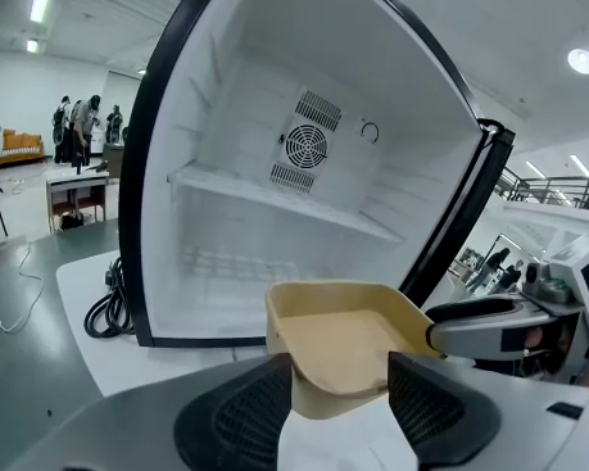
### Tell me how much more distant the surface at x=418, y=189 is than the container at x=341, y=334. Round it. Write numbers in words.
Seventeen centimetres

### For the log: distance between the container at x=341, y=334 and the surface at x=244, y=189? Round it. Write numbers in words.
Nineteen centimetres

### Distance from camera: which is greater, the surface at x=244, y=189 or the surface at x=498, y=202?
The surface at x=498, y=202

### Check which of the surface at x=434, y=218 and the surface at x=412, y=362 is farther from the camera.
The surface at x=434, y=218

